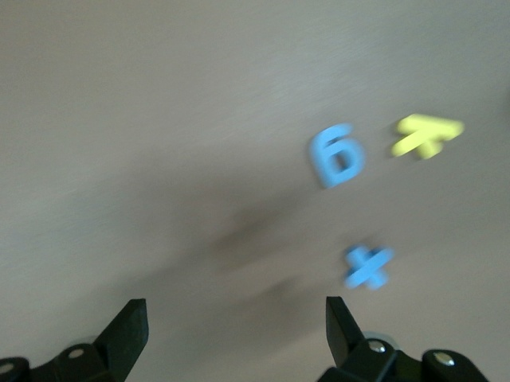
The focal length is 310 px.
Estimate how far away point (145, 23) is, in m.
0.17
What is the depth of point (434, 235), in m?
0.19
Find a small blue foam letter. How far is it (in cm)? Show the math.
Location: (328, 146)
Endpoints: (324, 129), (349, 179)
Apparent size = √((349 − 324)² + (179 − 129)²) = 56 px
Physical size ≈ 3.3 cm
Depth = focal length × physical size ÷ apparent size = 310 × 3.3 ÷ 56 = 18.3 cm
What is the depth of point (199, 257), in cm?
19.3
